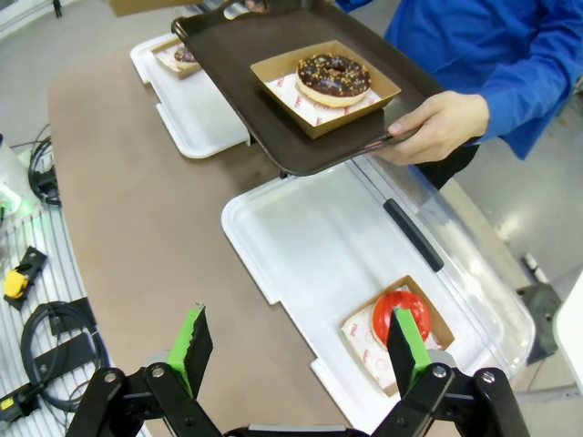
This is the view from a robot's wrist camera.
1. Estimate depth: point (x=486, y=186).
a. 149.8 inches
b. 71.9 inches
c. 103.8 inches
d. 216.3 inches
b. 71.9 inches
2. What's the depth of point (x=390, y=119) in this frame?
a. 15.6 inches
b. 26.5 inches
a. 15.6 inches
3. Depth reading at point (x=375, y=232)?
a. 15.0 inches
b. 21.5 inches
b. 21.5 inches
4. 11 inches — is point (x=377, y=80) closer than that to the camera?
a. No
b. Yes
a. No
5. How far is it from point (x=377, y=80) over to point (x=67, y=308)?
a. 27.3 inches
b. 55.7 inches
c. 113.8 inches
a. 27.3 inches
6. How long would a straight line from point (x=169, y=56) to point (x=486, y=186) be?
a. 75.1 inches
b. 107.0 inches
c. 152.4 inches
a. 75.1 inches
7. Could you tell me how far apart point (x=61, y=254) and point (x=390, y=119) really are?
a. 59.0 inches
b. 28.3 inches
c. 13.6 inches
b. 28.3 inches
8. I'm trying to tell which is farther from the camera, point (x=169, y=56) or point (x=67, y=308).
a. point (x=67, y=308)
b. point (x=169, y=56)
b. point (x=169, y=56)
